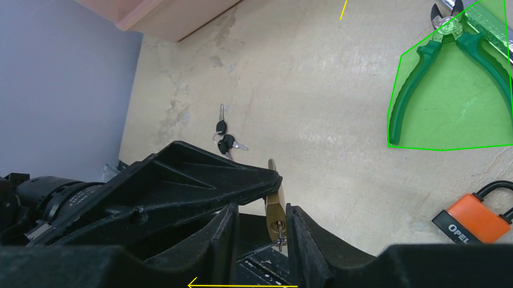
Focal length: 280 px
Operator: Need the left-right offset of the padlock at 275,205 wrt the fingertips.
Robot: right by 7 mm
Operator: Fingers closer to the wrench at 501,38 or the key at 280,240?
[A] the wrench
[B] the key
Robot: B
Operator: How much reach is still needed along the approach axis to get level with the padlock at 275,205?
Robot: 7 mm
